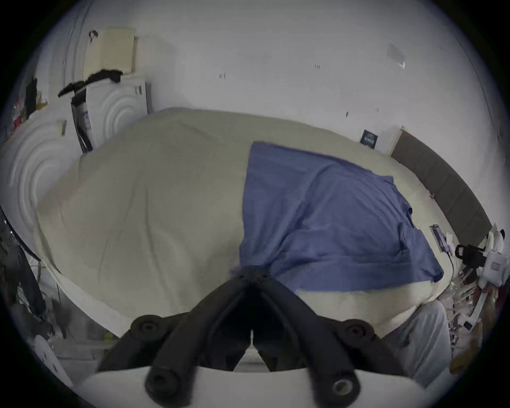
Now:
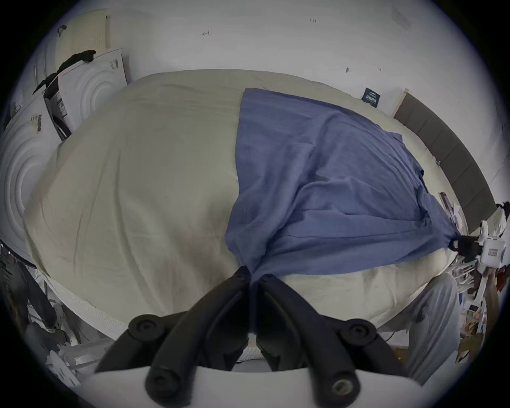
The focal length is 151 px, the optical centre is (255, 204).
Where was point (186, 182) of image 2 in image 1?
[203, 223]
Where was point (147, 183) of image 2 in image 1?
[172, 219]
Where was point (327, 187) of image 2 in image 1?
[309, 233]
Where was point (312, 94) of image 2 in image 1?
[312, 144]
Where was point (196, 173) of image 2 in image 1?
[212, 216]
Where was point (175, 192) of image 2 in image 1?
[195, 229]
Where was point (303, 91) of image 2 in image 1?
[304, 142]
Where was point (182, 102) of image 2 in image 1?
[200, 148]
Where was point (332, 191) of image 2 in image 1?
[315, 236]
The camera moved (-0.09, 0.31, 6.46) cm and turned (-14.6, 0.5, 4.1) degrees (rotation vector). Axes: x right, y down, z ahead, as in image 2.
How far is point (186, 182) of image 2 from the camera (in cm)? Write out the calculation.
Same point in image 1: (203, 223)
Lens distortion: too large to triangulate
Depth by eye: about 17.6 cm
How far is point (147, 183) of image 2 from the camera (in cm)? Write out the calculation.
Same point in image 1: (172, 219)
Lens distortion: too large to triangulate
Depth by eye: about 16.9 cm
